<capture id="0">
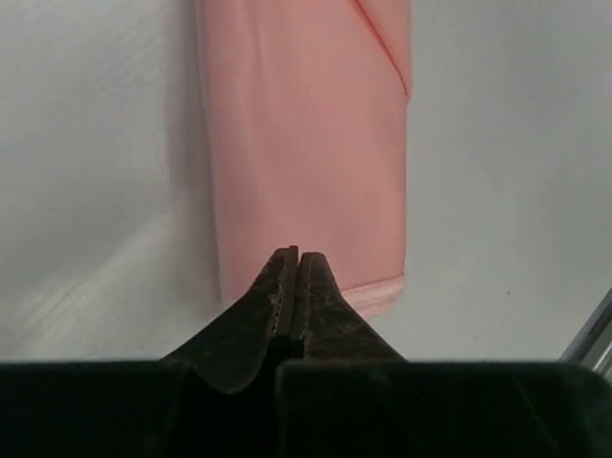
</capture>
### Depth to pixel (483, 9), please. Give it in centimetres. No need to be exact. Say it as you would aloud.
Twenty-five centimetres.

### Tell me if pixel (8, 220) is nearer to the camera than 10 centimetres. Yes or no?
No.

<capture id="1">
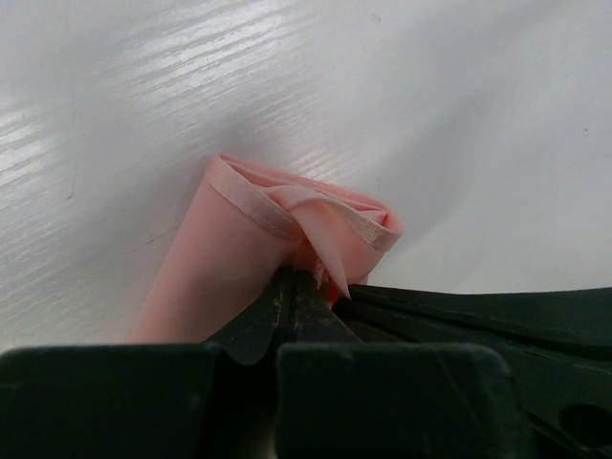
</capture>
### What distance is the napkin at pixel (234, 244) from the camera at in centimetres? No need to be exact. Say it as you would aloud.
Thirteen centimetres.

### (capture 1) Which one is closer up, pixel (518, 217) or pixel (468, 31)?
Pixel (468, 31).

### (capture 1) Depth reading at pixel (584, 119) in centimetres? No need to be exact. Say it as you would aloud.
Twenty-three centimetres.

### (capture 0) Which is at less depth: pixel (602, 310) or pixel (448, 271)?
Pixel (448, 271).

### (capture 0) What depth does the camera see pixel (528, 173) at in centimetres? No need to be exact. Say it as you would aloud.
Twenty-nine centimetres.

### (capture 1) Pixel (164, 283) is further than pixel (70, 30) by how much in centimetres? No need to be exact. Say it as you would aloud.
Three centimetres.

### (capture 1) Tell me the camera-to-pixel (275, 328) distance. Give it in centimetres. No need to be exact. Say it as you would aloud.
Nine centimetres.

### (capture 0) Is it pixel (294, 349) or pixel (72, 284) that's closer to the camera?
Pixel (294, 349).

